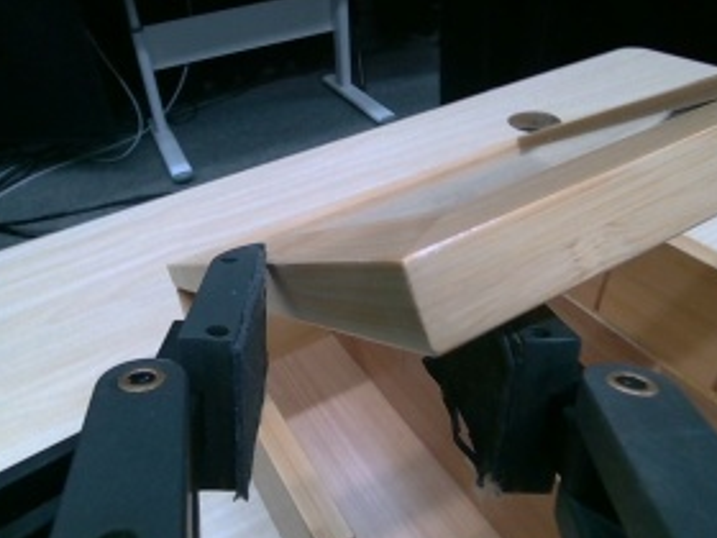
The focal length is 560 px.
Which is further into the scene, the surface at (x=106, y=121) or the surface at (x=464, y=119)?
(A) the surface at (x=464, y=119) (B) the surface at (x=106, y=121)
(B)
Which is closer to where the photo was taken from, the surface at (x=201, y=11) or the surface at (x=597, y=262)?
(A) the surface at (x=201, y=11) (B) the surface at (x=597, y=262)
(B)
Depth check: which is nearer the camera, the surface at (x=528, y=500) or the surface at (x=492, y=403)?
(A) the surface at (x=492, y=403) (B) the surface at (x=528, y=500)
(A)
